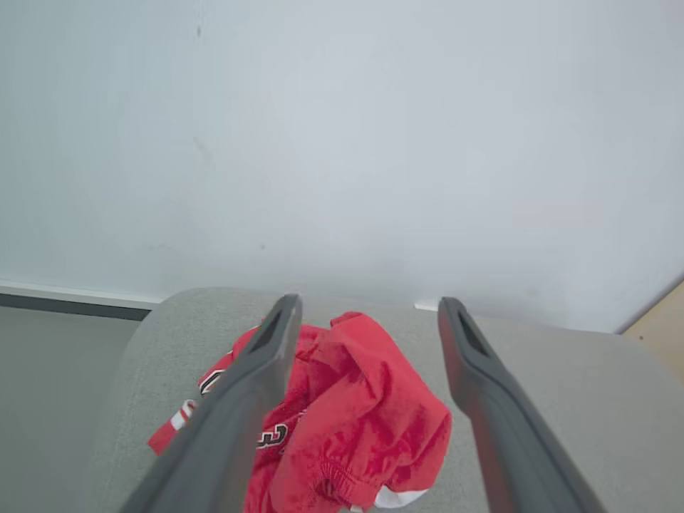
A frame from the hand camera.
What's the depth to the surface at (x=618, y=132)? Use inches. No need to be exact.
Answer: Around 19in.
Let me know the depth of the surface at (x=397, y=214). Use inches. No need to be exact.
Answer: Around 22in.
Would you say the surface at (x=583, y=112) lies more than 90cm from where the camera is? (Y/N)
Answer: N.
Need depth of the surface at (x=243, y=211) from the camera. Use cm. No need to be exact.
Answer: Around 55cm.
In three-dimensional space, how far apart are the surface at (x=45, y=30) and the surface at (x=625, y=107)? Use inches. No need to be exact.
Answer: Around 29in.
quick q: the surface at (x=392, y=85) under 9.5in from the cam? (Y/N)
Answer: N.
